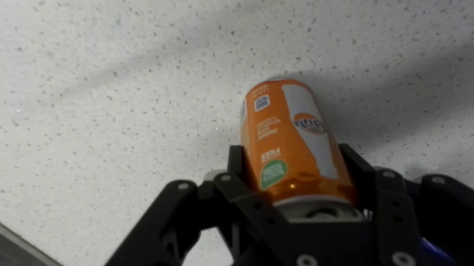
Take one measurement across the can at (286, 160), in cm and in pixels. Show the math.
Real size ≈ 5.1 cm
Endpoints: (248, 176), (335, 141)
Size in the image = √((335 − 248)² + (176 − 141)²) = 94 px
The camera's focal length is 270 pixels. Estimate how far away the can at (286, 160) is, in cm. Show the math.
Depth = focal length × real size / size in the image = 270 × 5.1 / 94 = 14.6 cm
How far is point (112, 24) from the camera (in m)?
0.175
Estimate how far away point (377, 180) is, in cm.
11.5
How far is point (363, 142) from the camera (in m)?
0.233
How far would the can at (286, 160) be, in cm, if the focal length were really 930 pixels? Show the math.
Depth = focal length × real size / size in the image = 930 × 5.1 / 94 = 50.5 cm
